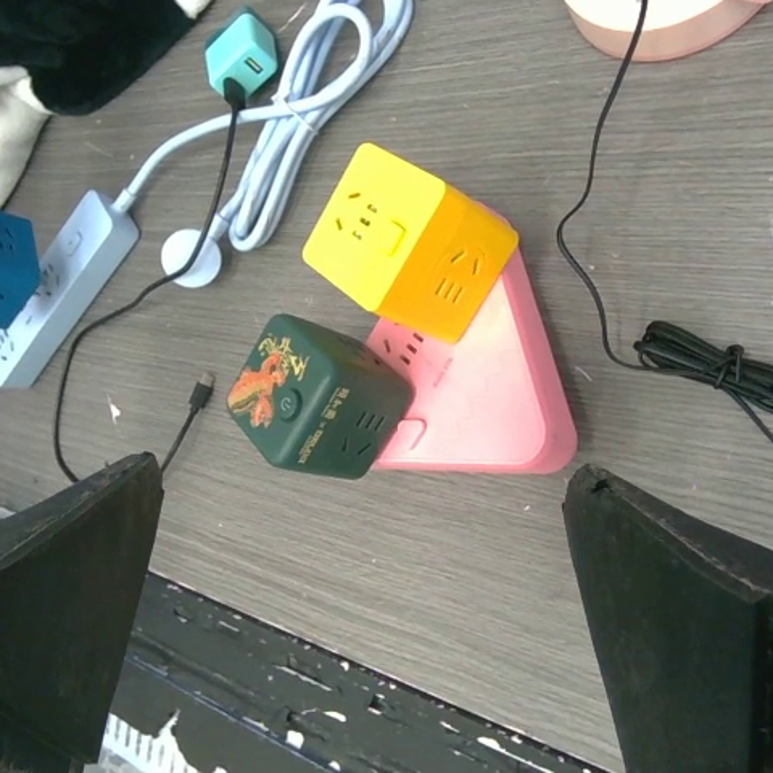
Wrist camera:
Relative to the white power strip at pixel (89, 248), which way is the yellow cube adapter in the photo: right or left?
a) right
b) left

a)

In camera depth, does carrying the white power strip to the yellow cube adapter take it farther from the lens or closer to the lens?
a) farther
b) closer

b)

